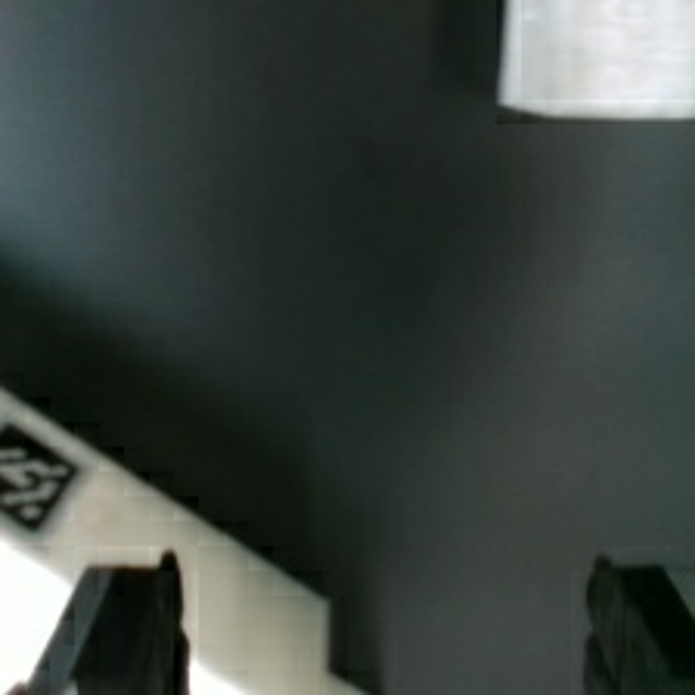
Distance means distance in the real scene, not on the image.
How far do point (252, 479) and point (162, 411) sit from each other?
2.7 centimetres

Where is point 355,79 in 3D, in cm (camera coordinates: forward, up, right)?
(12.3, 3.7, 0.1)

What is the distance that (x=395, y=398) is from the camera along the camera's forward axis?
138 mm

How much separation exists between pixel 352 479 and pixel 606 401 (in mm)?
74

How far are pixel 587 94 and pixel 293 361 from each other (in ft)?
0.262

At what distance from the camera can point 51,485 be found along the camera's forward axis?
122 mm

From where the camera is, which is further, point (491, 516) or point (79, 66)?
point (491, 516)

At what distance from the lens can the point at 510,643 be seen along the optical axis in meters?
0.153

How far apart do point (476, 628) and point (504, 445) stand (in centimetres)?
3.5

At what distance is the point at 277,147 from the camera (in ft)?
0.411

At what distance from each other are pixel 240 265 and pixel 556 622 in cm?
11.3

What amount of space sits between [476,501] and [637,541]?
51mm

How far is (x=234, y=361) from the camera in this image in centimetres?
13.4

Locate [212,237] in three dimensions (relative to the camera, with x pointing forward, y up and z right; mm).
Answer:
(128, 15, -37)

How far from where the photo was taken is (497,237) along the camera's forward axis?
0.132 metres

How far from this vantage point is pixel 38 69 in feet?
0.395

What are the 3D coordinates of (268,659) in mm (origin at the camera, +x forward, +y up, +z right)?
(124, -45, -21)

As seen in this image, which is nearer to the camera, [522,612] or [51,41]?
[51,41]

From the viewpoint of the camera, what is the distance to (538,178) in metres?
0.130

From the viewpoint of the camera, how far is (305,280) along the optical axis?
0.131 meters
